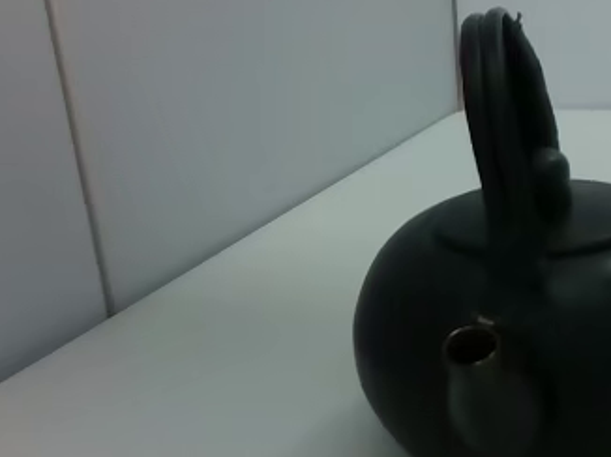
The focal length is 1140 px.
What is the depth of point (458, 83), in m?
0.86
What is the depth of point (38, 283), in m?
0.53
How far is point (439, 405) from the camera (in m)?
0.36
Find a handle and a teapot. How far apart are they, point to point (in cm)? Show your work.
Handle: at (508, 111), depth ≈ 34.1 cm
Teapot: at (550, 326), depth ≈ 33.9 cm
Difference in the image plane ≈ 6.6 cm
Depth difference = 34.1 − 33.9 = 0.2 cm
Total distance = √(difference in the image plane² + depth difference²) = √(6.6² + 0.2²) = 6.6 cm
